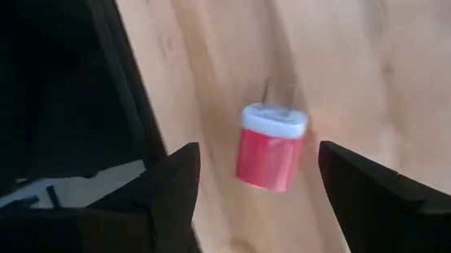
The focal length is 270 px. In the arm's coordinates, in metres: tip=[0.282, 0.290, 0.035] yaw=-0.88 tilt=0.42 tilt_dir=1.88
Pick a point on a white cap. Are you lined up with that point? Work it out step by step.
White cap: pixel (274, 121)
Going straight down, the gripper lands at: (271, 143)
Offset right in the image ≈ 0.000 m
Offset up in the image ≈ 0.010 m
Image right, in the arm's axes = (cos(yaw), sin(yaw)) = (cos(-0.88), sin(-0.88)) = (0.637, -0.771)
Image up, in the arm's axes = (-sin(yaw), cos(yaw)) = (0.771, 0.637)
Move = offset right × image right + offset up × image up = 0.000 × (0.637, -0.771) + 0.010 × (0.771, 0.637) = (0.008, 0.006) m
New position = tip + move = (0.282, 0.290) + (0.008, 0.006) = (0.290, 0.296) m
Distance to move = √(0.008² + 0.006²) = 0.010 m
Lined up (within 0.02 m)? 0.010 < 0.02, so yes
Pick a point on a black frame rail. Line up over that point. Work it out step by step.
Black frame rail: pixel (113, 65)
Going straight down, the gripper lands at: (271, 143)
Offset right in the image ≈ -0.114 m
Offset up in the image ≈ 0.030 m
Image right, in the arm's axes = (cos(yaw), sin(yaw)) = (cos(-0.88), sin(-0.88)) = (0.637, -0.771)
Image up, in the arm's axes = (-sin(yaw), cos(yaw)) = (0.771, 0.637)
Move = offset right × image right + offset up × image up = -0.114 × (0.637, -0.771) + 0.030 × (0.771, 0.637) = (-0.049, 0.107) m
New position = tip + move = (0.282, 0.290) + (-0.049, 0.107) = (0.233, 0.397) m
Distance to move = √((-0.049)² + 0.107²) = 0.118 m
Lined up already (within 0.02 m)? 0.118 ≥ 0.02, so no
